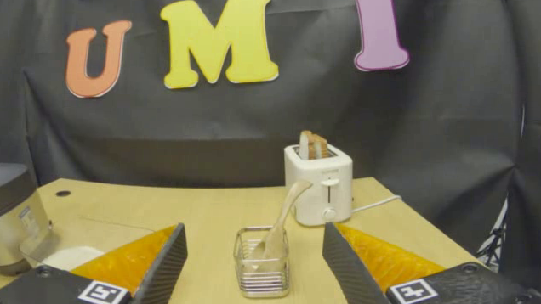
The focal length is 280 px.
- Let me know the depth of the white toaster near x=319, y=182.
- roughly 55.6 cm
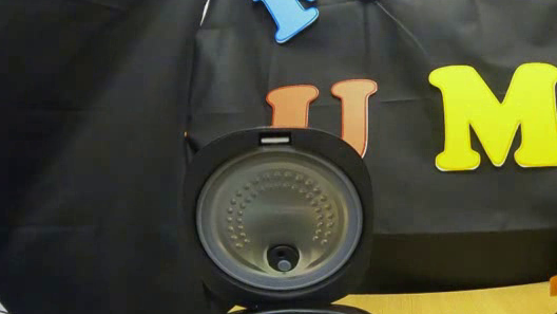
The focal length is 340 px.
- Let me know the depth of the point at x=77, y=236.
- roughly 75.4 cm
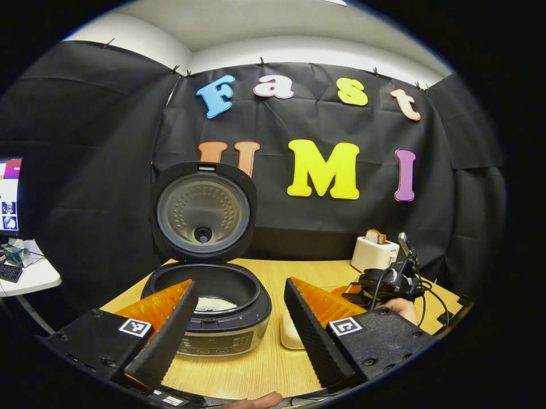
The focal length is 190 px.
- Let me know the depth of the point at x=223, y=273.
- roughly 32.9 cm
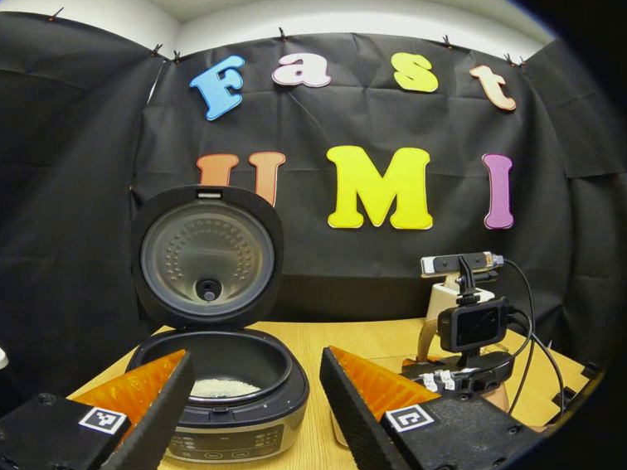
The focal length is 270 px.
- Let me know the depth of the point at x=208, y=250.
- roughly 33.5 cm
